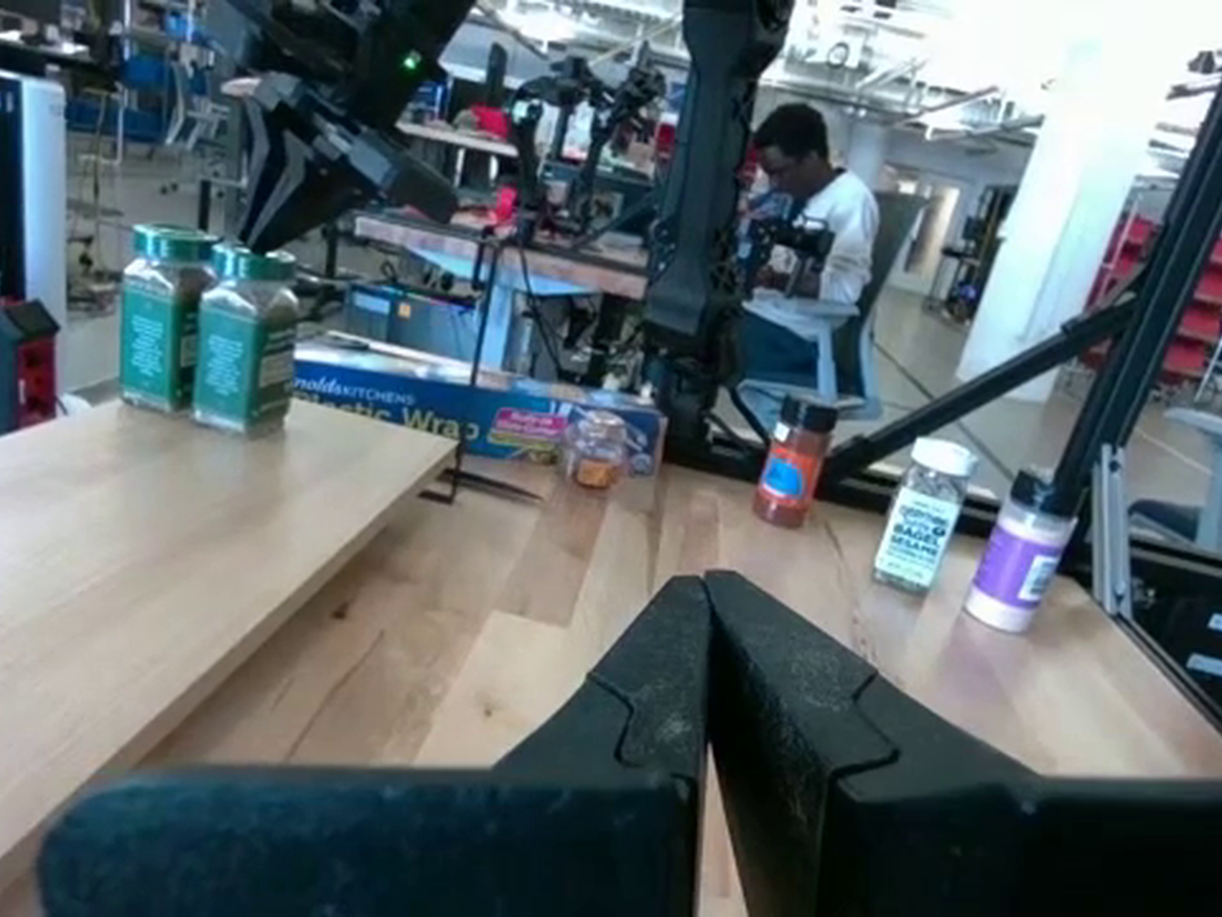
> Going sideways from the left border of the picture to the green-lidded spice jar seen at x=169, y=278, would the path cross the white lid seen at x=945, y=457's horizontal position? Return JSON.
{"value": "no"}
> If the photo were rotated 360 degrees, which side would the white lid end up on, left or right? Return JSON.
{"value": "right"}
> From the point of view of a person staring straight into this camera, is the green-lidded spice jar toward their left or right? Return JSON.
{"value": "right"}
> Cropping slivers off the image's upper edge, which object is lost sooner, the white lid or the green-lidded spice jar? Return JSON.
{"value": "the green-lidded spice jar"}
